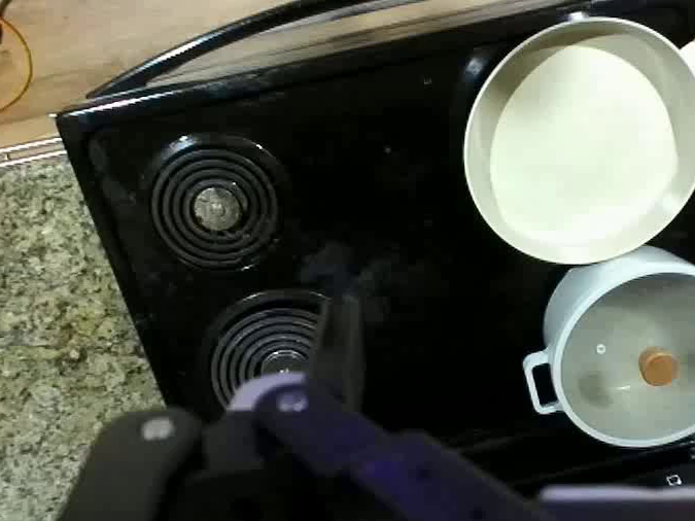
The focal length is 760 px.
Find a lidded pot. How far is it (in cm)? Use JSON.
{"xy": [641, 348], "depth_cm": 101.0}
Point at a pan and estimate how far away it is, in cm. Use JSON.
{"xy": [585, 143], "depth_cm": 95.2}
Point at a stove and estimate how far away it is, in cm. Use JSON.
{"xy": [383, 195], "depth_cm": 91.1}
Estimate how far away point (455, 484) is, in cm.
9.1
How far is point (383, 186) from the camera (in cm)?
90.8
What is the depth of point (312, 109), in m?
0.87
